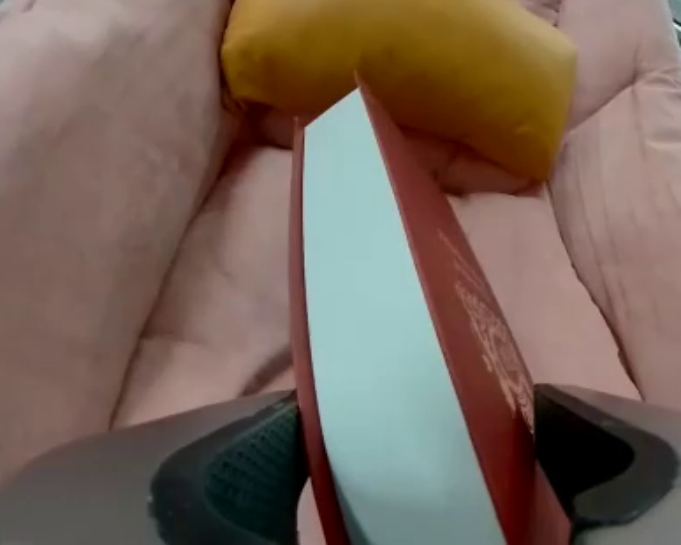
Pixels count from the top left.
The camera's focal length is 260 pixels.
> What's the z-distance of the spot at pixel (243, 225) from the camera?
20.0 cm
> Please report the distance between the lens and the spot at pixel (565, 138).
22.6 cm
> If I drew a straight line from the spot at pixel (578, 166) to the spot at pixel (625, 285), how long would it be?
15.1 cm
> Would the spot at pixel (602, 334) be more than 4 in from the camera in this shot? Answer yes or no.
yes
